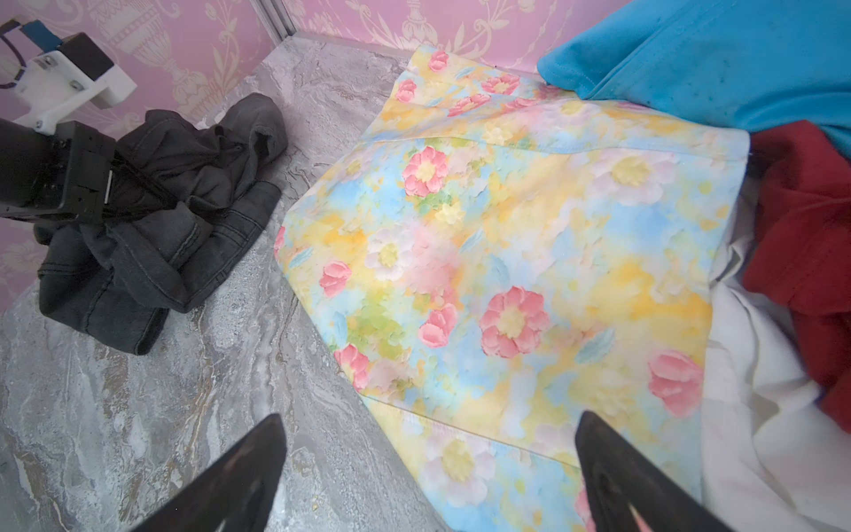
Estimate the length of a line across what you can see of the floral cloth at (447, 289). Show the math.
Actual size ≈ 33.8 cm
Edge pixels: (281, 266), (709, 326)
Size in pixels = √((709 - 281)² + (326 - 266)²) = 432 px
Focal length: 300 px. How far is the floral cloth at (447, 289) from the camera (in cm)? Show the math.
Depth = focal length × actual size / size in pixels = 300 × 33.8 / 432 = 23.5 cm
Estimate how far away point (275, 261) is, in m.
0.329
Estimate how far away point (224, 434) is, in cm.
25.8
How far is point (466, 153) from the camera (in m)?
0.276
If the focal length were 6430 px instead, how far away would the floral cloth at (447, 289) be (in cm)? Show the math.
Depth = focal length × actual size / size in pixels = 6430 × 33.8 / 432 = 503.1 cm
